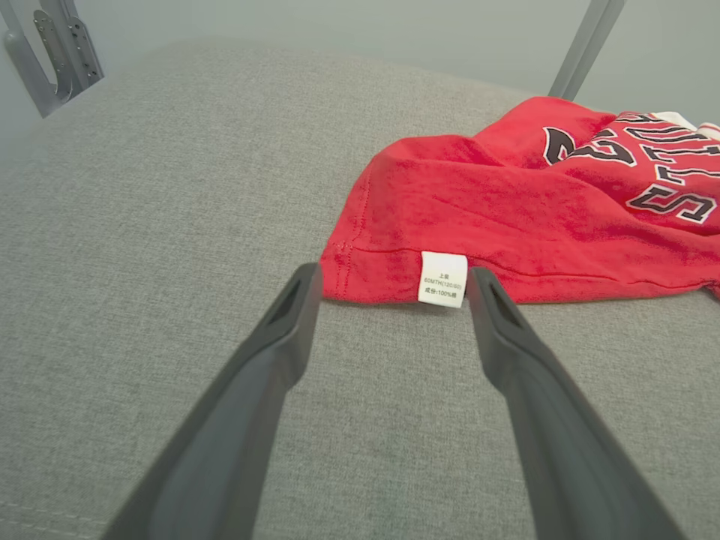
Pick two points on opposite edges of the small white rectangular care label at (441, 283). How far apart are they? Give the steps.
Actual span ≈ 2.8 cm
Opposite edges: (440, 304), (445, 253)
Span in the image = √((445 − 440)² + (304 − 253)²) = 51 px
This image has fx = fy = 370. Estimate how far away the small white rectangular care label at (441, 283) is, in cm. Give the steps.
Distance from the camera = focal length × actual span / span in the image = 370 × 2.8 / 51 = 20.3 cm
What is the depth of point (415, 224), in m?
0.21
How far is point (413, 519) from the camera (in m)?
0.15
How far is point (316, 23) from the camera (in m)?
0.66
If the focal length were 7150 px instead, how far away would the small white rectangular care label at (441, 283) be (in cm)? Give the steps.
Distance from the camera = focal length × actual span / span in the image = 7150 × 2.8 / 51 = 392.5 cm
